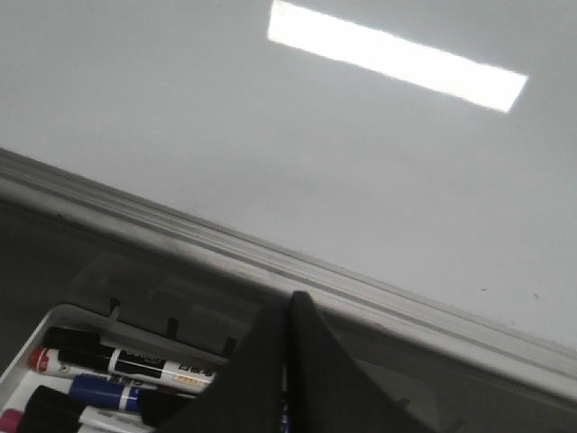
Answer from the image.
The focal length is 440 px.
Q1. If the gripper moves 5 cm in the direction it points, is it still short of the marker at (137, 365), or not?
A1. Yes

Q2. how far sideways is the marker at (137, 365) from the tool tip
Use cm. Digits only. Positive means right.
A2. -9.6

Q3. quick one: wrist camera frame, up or down for the fingers to point at the marker at (137, 365)
A3. down

